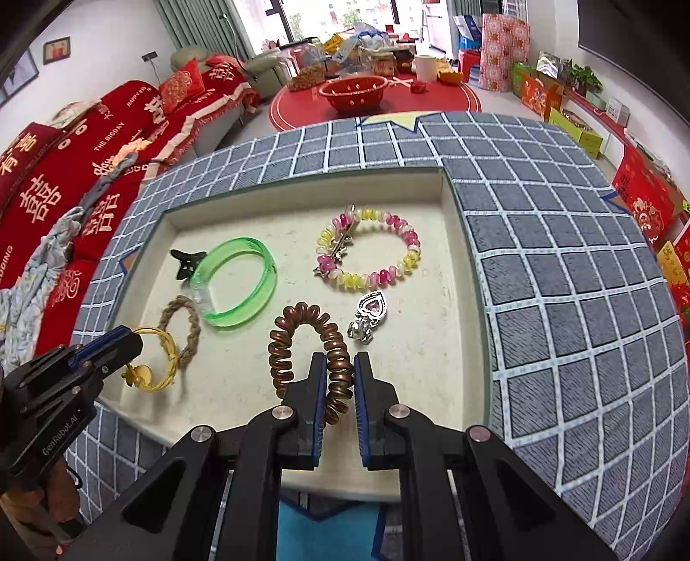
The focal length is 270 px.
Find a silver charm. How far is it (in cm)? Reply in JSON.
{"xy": [372, 306], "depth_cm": 16.5}
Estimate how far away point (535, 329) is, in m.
0.14
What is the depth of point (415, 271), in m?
0.18
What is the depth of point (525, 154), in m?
0.22
